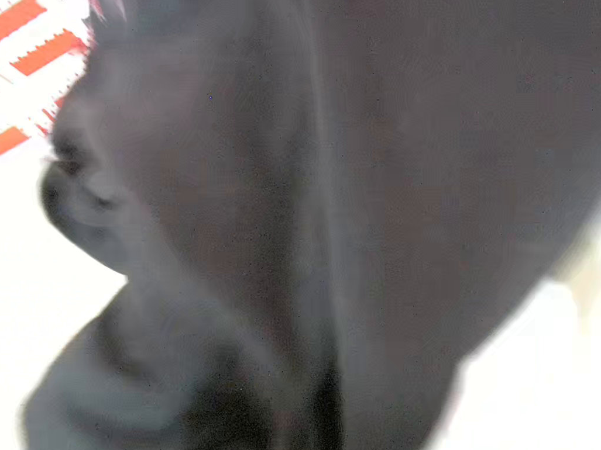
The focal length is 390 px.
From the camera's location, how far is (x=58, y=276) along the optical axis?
324 mm

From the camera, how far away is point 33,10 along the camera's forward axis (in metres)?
0.345

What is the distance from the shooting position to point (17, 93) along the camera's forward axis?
1.314ft

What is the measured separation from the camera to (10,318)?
0.327m

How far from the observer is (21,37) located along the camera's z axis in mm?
360

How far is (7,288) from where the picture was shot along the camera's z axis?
13.37 inches
